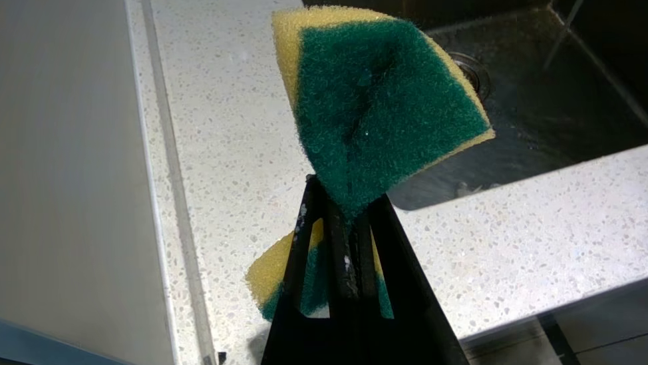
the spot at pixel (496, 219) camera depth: 33.5 cm
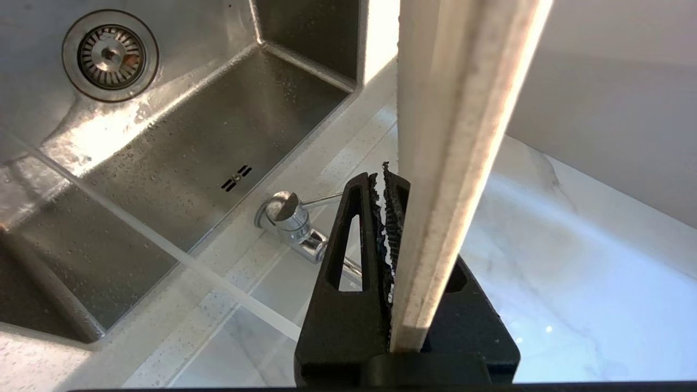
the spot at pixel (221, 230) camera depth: 46.4 cm
